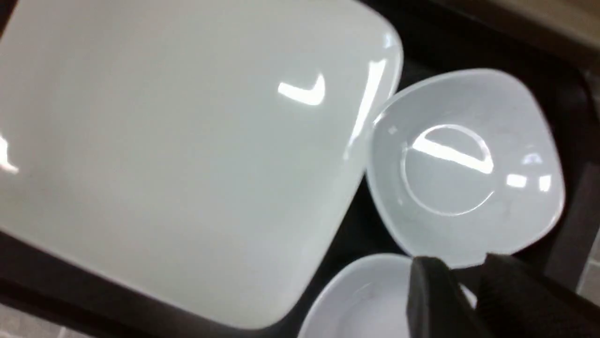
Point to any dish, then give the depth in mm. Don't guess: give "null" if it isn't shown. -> (463, 173), 302 millimetres
